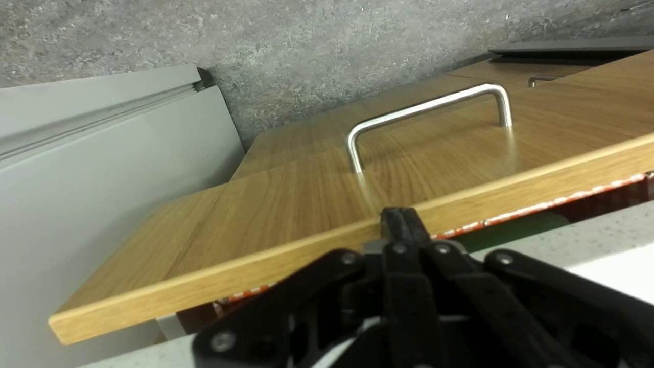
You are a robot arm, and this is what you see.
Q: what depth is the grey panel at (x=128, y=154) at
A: approximately 44.3 centimetres
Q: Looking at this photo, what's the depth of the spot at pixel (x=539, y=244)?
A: approximately 17.7 centimetres
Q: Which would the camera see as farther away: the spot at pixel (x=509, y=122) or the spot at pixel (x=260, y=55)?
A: the spot at pixel (x=260, y=55)
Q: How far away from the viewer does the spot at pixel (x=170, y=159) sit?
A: approximately 54.8 centimetres
